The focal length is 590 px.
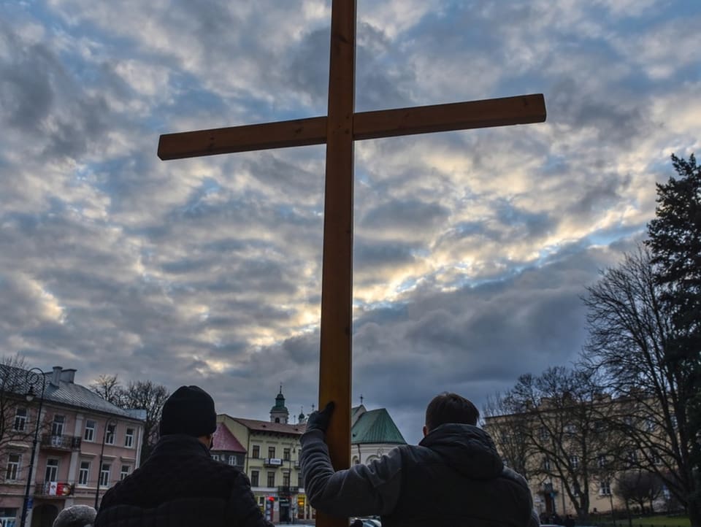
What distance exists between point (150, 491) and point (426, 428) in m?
1.08

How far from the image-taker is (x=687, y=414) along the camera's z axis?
20531mm

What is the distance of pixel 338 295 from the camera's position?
9.67 ft

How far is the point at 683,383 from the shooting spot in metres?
21.5

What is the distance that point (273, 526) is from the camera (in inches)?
81.7

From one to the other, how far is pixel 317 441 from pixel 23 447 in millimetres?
34067

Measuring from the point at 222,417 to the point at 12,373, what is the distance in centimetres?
3601

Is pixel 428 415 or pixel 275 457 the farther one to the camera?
pixel 275 457

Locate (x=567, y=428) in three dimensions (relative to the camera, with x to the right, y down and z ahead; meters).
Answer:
(13.91, 10.62, 37.97)

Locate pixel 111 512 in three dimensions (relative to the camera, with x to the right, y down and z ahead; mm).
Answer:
(-859, 893, 2123)

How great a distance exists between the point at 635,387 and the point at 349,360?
22.7m

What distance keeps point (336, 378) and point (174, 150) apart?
5.98ft

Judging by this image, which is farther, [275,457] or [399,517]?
[275,457]

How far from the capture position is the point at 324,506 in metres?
2.16

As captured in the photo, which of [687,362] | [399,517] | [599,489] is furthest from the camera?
[599,489]

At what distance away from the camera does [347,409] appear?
2.70 m

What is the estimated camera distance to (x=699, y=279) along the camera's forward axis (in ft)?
71.9

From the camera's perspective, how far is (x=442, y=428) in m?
2.23

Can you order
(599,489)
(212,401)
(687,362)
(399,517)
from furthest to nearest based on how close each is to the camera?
1. (599,489)
2. (687,362)
3. (212,401)
4. (399,517)

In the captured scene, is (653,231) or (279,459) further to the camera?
(279,459)

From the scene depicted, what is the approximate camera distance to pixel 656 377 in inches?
885

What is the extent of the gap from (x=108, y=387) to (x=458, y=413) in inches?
2199

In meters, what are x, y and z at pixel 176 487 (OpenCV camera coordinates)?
(-0.63, 0.80, 2.12)
